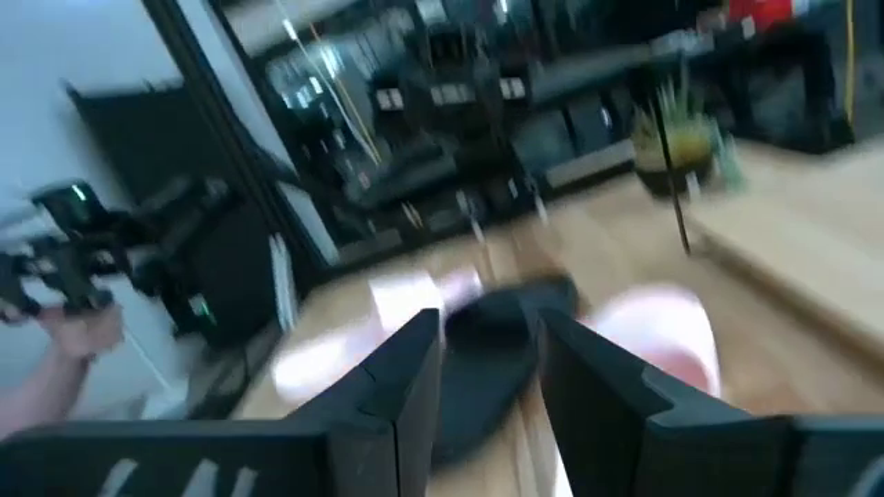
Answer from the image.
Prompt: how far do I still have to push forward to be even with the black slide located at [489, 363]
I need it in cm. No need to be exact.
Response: 22 centimeters

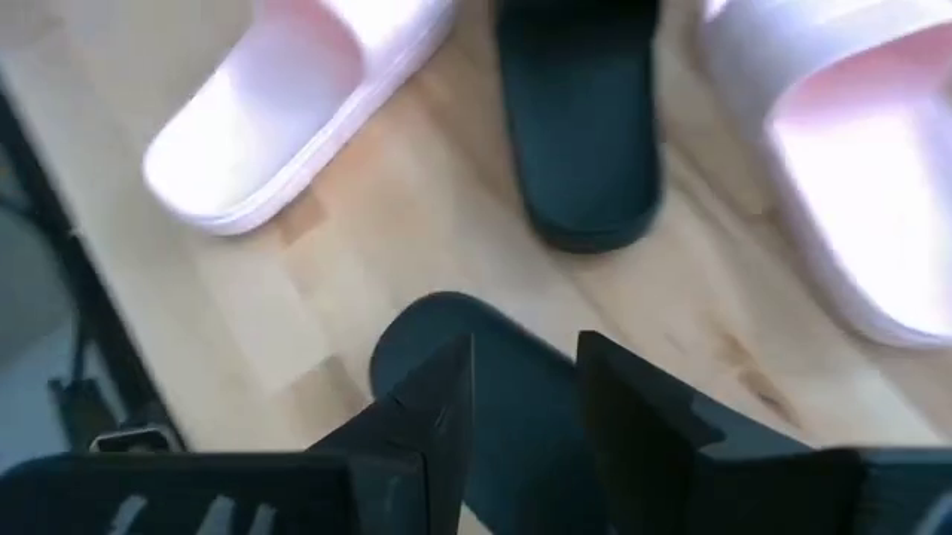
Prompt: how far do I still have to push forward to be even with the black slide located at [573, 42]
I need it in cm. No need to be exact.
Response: 20 centimeters

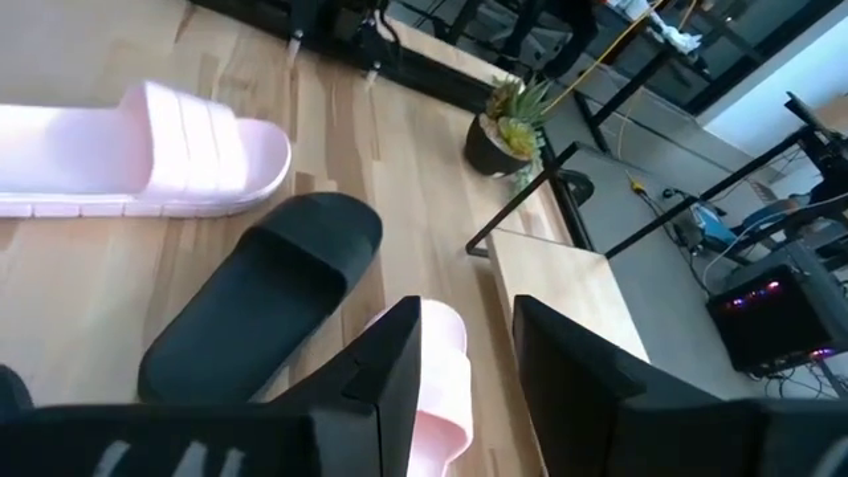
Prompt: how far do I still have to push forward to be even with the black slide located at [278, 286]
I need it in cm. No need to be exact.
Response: 20 centimeters

